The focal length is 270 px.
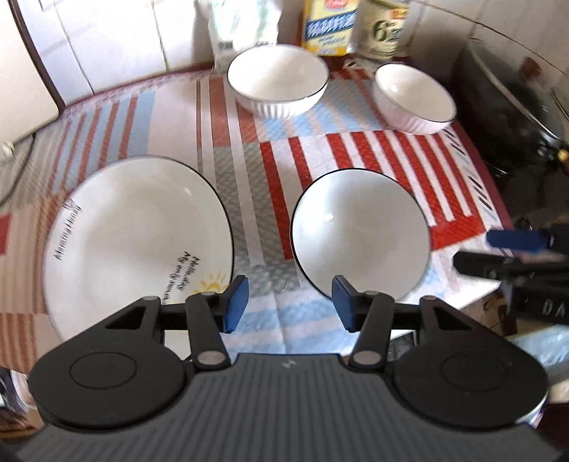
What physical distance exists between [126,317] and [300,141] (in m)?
0.27

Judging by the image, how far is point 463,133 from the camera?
33.9cm

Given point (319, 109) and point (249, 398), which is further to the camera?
point (319, 109)

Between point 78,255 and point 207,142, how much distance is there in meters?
0.20

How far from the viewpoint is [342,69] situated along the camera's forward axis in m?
0.37

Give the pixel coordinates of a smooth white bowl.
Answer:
(359, 231)

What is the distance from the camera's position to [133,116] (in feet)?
1.01

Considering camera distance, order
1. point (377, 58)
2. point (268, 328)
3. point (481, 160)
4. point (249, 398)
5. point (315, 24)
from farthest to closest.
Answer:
point (377, 58) → point (481, 160) → point (315, 24) → point (268, 328) → point (249, 398)

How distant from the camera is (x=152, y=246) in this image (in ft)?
0.77

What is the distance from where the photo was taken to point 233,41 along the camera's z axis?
11.94 inches

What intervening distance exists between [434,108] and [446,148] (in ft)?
0.20

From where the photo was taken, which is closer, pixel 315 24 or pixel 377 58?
pixel 315 24

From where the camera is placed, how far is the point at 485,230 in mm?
272

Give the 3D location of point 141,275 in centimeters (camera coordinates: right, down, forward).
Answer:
(-14.1, 5.4, 22.5)

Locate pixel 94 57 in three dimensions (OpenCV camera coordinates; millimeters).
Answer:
(-311, -262, 278)

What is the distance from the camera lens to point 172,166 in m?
0.23

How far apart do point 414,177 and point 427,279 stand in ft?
0.41

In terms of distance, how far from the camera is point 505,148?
0.32m
